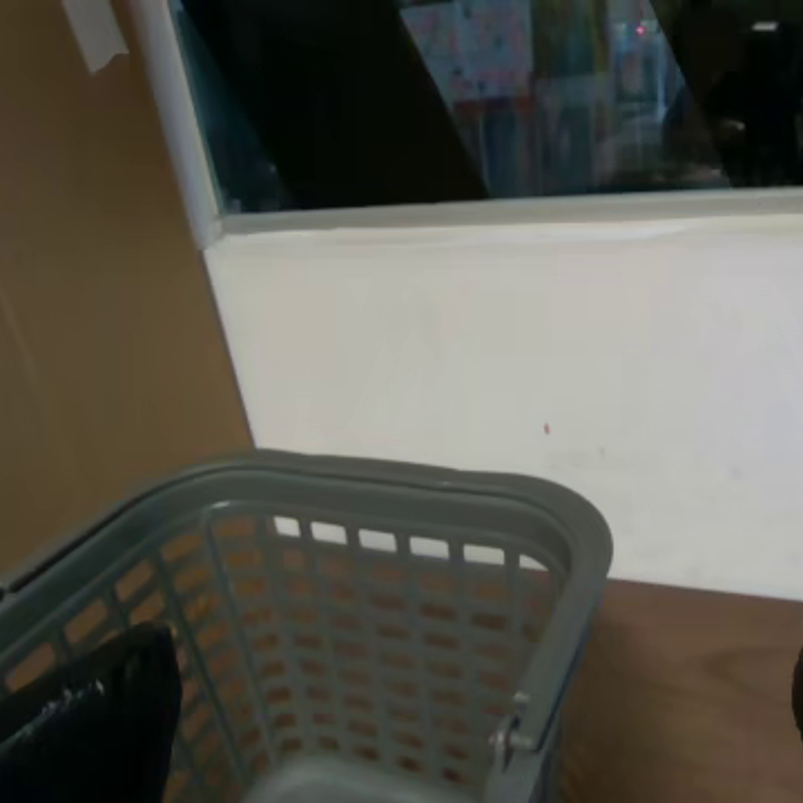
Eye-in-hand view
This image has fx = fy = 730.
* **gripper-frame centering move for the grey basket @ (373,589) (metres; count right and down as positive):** (-0.068, 0.226)
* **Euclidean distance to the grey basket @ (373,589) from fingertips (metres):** 0.363
